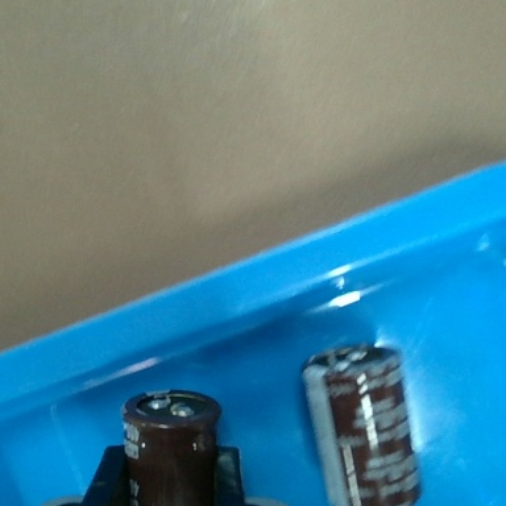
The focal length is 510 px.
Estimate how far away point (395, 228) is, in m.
0.136
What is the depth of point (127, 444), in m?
0.147
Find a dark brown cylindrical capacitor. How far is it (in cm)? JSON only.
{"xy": [352, 382], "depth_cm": 14.6}
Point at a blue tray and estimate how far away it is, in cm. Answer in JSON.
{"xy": [486, 276], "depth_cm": 16.4}
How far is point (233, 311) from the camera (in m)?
0.144
